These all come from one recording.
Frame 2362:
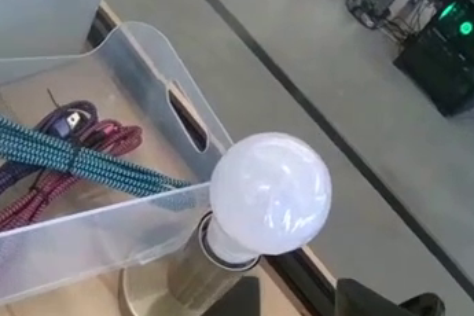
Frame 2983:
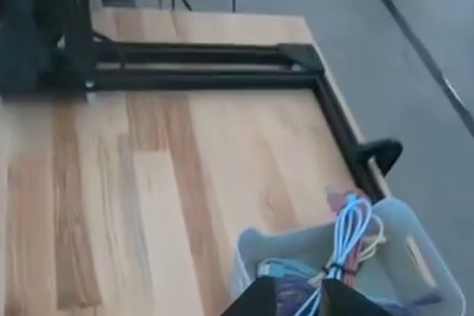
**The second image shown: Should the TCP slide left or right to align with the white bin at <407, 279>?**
The answer is right.

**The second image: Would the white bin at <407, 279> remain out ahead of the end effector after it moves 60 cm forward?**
No

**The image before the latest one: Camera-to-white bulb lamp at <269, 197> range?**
Somewhere near 20 cm.

